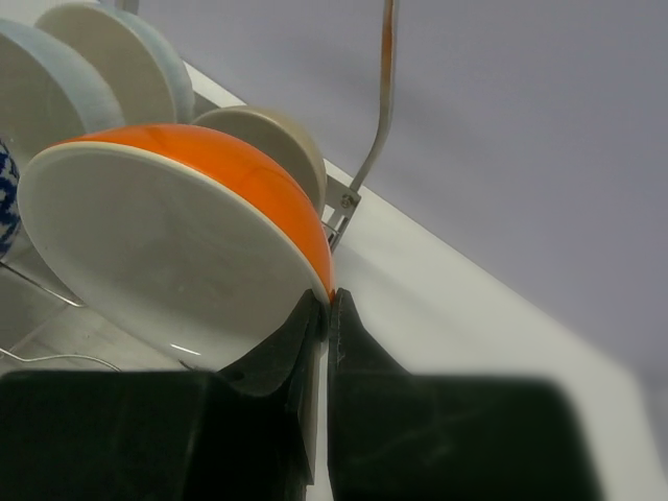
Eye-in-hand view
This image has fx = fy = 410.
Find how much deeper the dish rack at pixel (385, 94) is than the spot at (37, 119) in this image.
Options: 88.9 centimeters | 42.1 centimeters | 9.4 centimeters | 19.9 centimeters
9.4 centimeters
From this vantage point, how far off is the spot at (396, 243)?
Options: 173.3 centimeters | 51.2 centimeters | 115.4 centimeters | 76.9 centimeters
51.2 centimeters
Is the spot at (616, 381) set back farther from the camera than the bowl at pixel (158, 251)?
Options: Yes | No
Yes
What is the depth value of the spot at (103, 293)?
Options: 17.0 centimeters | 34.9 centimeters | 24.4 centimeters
17.0 centimeters
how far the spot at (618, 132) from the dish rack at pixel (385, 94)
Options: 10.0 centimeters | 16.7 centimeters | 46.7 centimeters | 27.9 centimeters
27.9 centimeters
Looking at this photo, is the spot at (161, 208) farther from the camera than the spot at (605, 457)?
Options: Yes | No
No
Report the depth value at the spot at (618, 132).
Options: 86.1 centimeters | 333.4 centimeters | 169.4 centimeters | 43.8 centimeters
43.8 centimeters
